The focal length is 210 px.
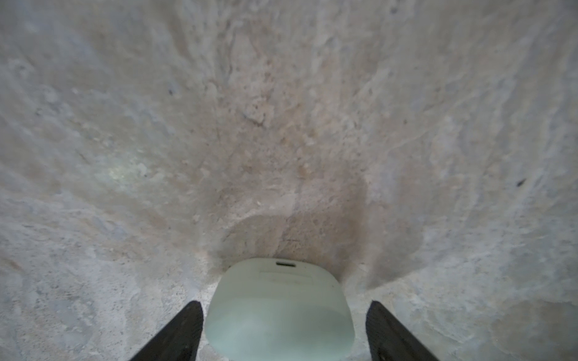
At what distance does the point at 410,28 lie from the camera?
0.065m

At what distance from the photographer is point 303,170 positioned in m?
0.079

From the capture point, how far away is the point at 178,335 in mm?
68

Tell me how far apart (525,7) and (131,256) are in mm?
162

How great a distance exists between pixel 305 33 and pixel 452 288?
12.3 cm

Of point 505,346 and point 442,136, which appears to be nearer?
point 442,136

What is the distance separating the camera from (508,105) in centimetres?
7.3

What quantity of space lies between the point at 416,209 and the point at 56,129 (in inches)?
5.49

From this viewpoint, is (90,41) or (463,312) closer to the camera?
(90,41)

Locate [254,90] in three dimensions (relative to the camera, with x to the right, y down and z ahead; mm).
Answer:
(-12, -27, 70)

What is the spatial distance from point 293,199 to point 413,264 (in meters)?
0.064

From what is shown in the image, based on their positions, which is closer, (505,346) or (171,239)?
(171,239)

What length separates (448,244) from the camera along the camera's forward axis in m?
0.092

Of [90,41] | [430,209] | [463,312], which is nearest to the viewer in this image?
[90,41]

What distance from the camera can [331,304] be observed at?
77 mm

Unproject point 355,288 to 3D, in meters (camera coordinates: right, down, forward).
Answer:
(0.033, 0.050, 0.101)

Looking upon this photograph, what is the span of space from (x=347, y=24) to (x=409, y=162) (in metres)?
0.048

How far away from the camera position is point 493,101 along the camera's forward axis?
0.238ft

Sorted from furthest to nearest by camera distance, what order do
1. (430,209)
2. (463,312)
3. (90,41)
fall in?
1. (463,312)
2. (430,209)
3. (90,41)

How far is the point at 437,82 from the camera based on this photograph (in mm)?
70

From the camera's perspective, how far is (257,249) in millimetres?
92

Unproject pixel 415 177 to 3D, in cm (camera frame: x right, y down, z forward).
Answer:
(4.8, -0.1, 8.1)

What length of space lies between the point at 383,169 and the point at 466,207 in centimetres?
3.9
